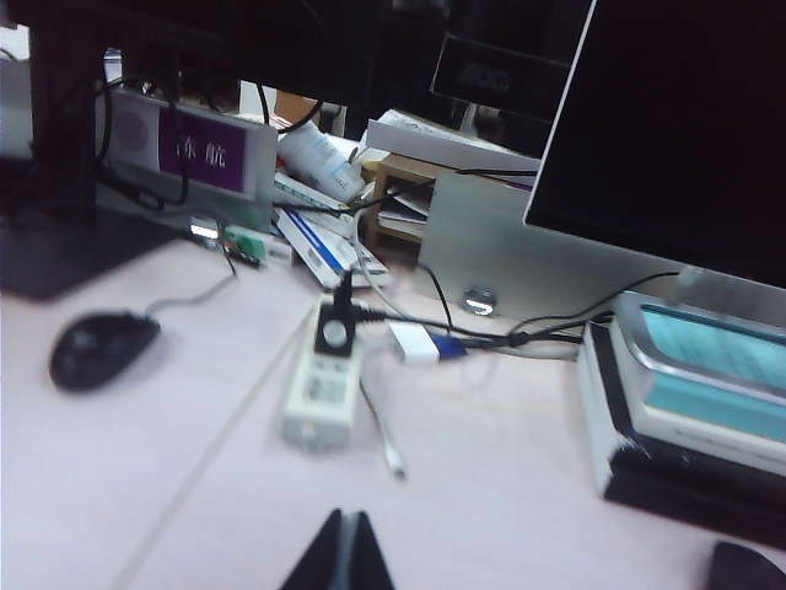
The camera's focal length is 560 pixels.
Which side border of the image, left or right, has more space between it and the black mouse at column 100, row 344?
right
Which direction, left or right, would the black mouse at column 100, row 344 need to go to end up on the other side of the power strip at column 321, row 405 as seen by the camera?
right
